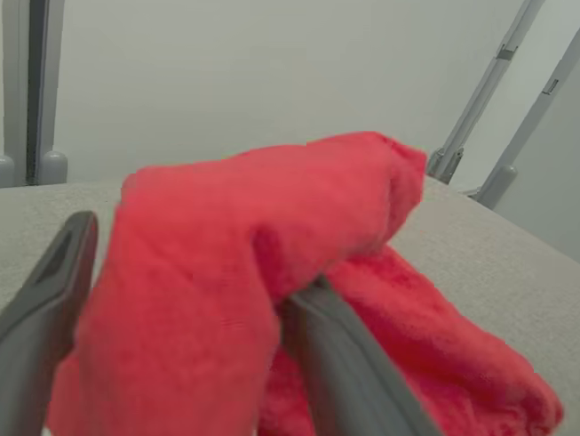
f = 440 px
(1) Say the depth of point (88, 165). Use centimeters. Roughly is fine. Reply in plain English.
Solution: Measured from the camera, point (88, 165) is 64 centimeters away.
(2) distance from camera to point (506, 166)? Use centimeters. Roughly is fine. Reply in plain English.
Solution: Relative to the camera, point (506, 166) sits at a depth of 120 centimeters.
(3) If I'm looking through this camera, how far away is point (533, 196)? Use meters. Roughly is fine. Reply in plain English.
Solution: Measured from the camera, point (533, 196) is 1.18 meters away.
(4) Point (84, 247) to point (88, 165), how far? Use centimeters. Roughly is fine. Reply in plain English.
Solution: From point (84, 247) to point (88, 165) it is 62 centimeters.
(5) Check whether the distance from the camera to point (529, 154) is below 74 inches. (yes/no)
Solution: yes
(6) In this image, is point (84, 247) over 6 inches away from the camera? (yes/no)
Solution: no
